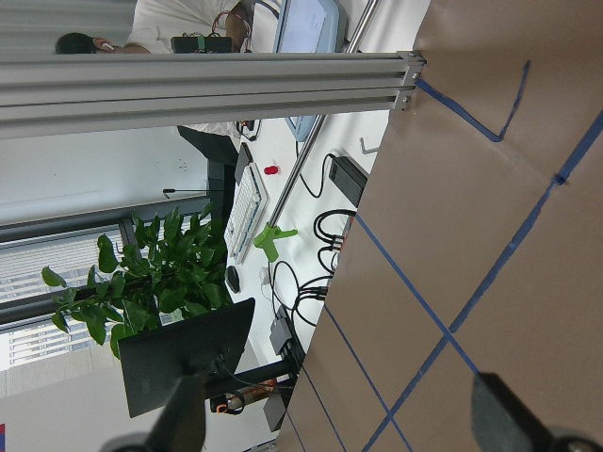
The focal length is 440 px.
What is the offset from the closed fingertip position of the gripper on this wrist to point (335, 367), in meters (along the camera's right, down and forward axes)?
(0.047, 0.229, 0.712)

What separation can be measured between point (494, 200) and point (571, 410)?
0.724 ft

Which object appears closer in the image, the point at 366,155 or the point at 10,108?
the point at 10,108

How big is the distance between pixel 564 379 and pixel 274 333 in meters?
0.939

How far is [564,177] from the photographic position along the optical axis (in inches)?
15.41

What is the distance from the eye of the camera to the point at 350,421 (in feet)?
2.821

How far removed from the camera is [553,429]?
0.449 metres

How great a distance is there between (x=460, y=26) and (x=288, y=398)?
1026mm

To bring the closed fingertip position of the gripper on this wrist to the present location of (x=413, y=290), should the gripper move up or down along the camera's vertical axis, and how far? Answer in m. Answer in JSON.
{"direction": "down", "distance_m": 0.034}

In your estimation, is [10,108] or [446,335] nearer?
[10,108]

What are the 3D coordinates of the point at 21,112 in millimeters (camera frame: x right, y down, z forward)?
(-231, -90, 351)

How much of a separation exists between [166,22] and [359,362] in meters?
1.177

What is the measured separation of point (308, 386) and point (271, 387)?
11.22 inches

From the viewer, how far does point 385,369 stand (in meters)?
0.710

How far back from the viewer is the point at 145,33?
1.359 m

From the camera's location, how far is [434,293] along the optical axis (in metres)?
0.573

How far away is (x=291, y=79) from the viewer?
0.447 metres

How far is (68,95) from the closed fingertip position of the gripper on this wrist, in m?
0.330

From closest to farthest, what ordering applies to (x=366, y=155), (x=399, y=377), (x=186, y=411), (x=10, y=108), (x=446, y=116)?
(x=186, y=411)
(x=10, y=108)
(x=446, y=116)
(x=399, y=377)
(x=366, y=155)

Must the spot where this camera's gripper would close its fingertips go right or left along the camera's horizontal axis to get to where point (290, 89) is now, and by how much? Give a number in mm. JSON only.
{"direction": "left", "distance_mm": 28}

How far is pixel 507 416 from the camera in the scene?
0.119 metres

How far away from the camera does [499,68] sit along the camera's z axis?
42.9 cm

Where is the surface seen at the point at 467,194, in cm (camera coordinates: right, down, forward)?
(18.2, -3.3, 49.4)

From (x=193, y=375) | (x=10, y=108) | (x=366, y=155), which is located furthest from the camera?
(x=193, y=375)

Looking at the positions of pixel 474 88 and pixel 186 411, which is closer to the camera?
pixel 186 411

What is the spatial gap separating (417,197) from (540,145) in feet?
0.593

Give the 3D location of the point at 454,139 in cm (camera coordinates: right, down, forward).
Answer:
(16.8, -9.5, 49.6)
